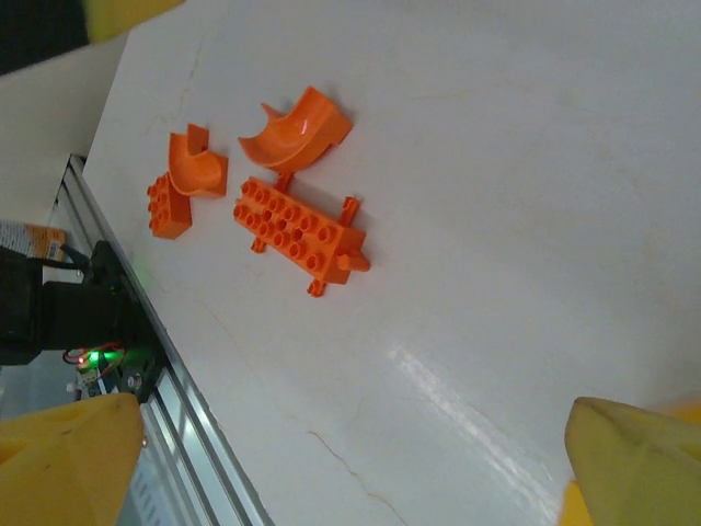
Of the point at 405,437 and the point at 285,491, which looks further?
the point at 285,491

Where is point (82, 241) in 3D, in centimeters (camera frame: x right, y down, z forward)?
(-33.1, -2.7, 53.2)

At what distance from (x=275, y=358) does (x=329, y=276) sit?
7.7 centimetres

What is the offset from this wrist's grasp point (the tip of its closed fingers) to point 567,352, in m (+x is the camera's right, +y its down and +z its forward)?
(0.082, 0.000, 0.069)

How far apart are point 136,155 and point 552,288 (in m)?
0.439

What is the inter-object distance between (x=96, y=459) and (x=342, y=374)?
16.2 centimetres

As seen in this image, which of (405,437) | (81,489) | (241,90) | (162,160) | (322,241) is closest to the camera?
(81,489)

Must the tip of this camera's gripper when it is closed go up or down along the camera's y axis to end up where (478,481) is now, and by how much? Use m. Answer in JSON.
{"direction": "down", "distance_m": 0.058}

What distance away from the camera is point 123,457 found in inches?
3.47

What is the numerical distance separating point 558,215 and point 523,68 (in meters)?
0.069

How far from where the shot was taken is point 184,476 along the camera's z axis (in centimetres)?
32.4

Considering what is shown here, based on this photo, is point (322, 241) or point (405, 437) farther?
point (322, 241)

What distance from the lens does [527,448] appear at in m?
0.168

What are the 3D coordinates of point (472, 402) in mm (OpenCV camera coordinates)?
(53, 60, 185)

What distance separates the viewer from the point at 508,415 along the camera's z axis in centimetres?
17.4

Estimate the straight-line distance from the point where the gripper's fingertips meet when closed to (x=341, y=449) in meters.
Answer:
0.150

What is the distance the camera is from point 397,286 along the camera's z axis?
8.57 inches

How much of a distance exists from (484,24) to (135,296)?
0.369 metres

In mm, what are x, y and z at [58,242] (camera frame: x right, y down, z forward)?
(-368, -26, 541)

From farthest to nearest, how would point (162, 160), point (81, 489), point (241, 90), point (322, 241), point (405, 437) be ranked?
point (162, 160)
point (241, 90)
point (322, 241)
point (405, 437)
point (81, 489)

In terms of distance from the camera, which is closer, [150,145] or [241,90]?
[241,90]

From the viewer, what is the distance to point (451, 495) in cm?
18.5

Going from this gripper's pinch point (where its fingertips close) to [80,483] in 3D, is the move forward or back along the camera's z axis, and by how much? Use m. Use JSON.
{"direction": "back", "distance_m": 0.019}

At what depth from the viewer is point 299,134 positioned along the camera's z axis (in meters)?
0.262

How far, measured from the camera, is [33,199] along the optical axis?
61.2 centimetres

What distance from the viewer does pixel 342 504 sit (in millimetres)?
223

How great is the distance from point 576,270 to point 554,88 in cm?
7.7
